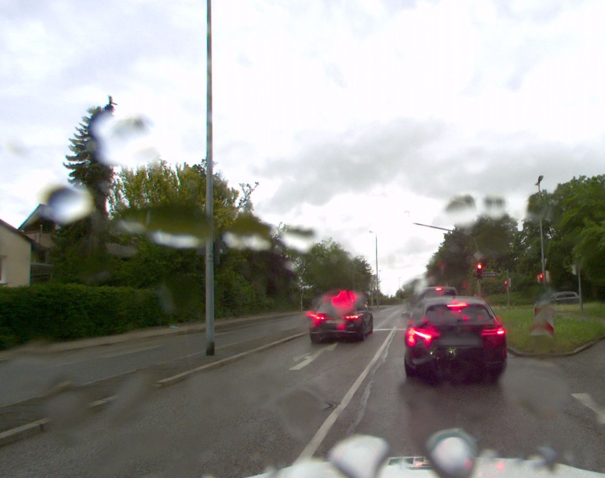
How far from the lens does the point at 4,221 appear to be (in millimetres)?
28471

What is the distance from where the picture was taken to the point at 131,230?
3274 cm

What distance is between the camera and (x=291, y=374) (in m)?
8.56

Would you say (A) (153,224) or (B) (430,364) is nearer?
(B) (430,364)

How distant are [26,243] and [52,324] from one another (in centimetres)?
1128

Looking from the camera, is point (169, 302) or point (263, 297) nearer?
point (169, 302)

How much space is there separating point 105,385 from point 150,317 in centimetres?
1856

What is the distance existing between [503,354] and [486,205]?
193 feet

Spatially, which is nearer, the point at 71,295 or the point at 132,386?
the point at 132,386

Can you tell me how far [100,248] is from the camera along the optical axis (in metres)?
33.0

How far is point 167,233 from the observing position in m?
31.0

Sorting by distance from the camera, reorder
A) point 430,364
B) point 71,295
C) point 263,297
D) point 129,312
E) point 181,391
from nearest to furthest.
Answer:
1. point 430,364
2. point 181,391
3. point 71,295
4. point 129,312
5. point 263,297

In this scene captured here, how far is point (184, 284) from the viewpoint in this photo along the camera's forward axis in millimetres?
29655

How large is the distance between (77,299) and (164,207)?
36.3 feet

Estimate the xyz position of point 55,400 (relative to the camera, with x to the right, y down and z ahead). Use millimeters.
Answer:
(-3399, 2355, 7200)

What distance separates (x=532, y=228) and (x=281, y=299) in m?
32.1

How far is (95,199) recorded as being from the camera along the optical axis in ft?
108

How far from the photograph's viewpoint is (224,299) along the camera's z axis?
36117 mm

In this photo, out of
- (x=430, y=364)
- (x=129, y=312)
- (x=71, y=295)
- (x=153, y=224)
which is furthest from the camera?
(x=153, y=224)

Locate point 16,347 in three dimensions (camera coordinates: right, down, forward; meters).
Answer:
(-9.73, 3.99, 18.42)

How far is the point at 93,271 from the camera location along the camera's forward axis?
30211 millimetres

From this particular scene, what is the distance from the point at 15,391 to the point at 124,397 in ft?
9.51

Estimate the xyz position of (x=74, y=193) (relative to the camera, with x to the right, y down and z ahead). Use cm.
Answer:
(-1413, -262, 3418)
